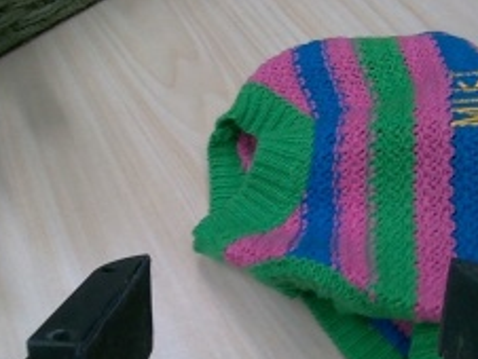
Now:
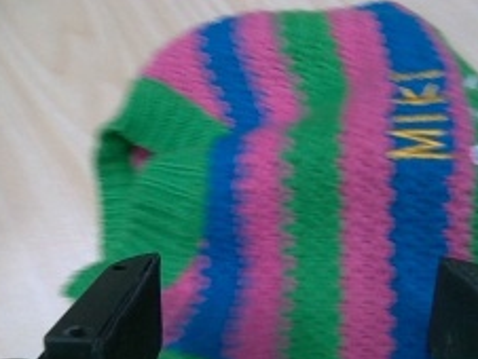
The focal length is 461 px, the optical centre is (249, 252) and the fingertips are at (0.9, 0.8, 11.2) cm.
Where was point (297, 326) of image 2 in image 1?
[380, 250]
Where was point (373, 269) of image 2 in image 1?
[437, 207]
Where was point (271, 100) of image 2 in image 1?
[349, 99]
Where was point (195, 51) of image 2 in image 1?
[290, 64]
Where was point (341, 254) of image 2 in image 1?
[413, 199]
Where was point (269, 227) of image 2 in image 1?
[357, 180]
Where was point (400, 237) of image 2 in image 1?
[459, 182]
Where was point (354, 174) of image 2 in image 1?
[424, 138]
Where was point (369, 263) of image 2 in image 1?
[435, 203]
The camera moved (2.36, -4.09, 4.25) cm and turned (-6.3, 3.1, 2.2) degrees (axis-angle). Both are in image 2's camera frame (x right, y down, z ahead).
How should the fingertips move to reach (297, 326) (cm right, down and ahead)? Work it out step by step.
In image 1: (380, 250)
Lens distortion: small
Corrected for the turn = (380, 250) rotated by (6.3, -3.1, -2.2) degrees = (353, 195)
Parallax in y = 195 - 326 = -131 px
Pixels from centre = 195 - 252 = -57 px
Depth = (focal length × move down - pixels from centre × move ahead) / parallax = (461 × (-4.09) - (-57) × 4.25) / (-131) = (-1885.49 - (-242.25)) / (-131) = -1643.24 / (-131) = 12.5 cm
Right of the camera = (x - centre x) × depth / focal length = (297 - 249) × 12.5 / 461 = 1.3 cm
Down from the camera = (y - centre y) × depth / focal length = (326 - 252) × 12.5 / 461 = 2.0 cm
From the fingertips = (right, down, depth) - fingertips = (1.3, 2.0, 12.5) - (0.9, 0.8, 11.2) = (0.4, 1.2, 1.3) cm
Between the fingers? maybe
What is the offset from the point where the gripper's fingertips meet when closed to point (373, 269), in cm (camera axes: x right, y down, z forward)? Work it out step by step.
In image 1: (437, 207)
Lens distortion: small
Corrected for the turn = (437, 207) rotated by (6.3, -3.1, -2.2) degrees = (409, 150)
Parallax in y = 150 - 269 = -119 px
Pixels from centre = 150 - 252 = -102 px
Depth = (focal length × move down - pixels from centre × move ahead) / parallax = (461 × (-4.09) - (-102) × 4.25) / (-119) = (-1885.49 - (-433.5)) / (-119) = -1451.99 / (-119) = 12.2 cm
Right of the camera = (x - centre x) × depth / focal length = (373 - 249) × 12.2 / 461 = 3.3 cm
Down from the camera = (y - centre y) × depth / focal length = (269 - 252) × 12.2 / 461 = 0.4 cm
From the fingertips = (right, down, depth) - fingertips = (3.3, 0.4, 12.2) - (0.9, 0.8, 11.2) = (2.4, -0.4, 1.0) cm
Between the fingers? maybe
